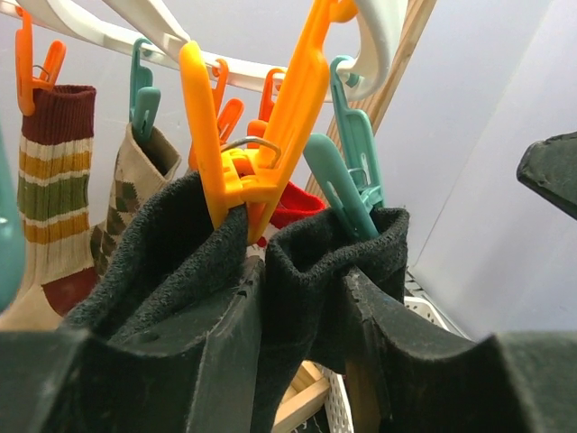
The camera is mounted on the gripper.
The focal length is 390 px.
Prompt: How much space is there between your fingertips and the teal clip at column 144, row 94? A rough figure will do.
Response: about 204mm

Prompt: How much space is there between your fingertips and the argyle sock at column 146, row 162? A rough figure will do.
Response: about 182mm

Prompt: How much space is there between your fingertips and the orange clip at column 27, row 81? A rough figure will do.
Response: about 262mm

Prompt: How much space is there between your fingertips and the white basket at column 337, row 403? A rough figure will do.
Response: about 382mm

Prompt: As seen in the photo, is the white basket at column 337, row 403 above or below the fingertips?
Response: below

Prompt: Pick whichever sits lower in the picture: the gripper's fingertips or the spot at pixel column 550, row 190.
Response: the gripper's fingertips

